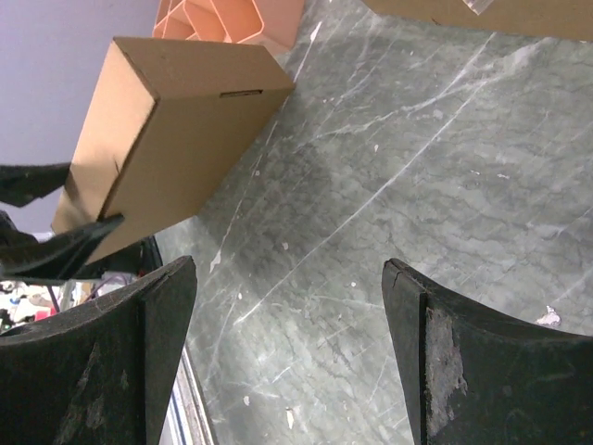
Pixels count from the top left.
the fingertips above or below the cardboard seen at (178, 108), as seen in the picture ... Below.
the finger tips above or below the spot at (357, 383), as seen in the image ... Above.
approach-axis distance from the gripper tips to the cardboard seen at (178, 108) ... 15.7 cm.
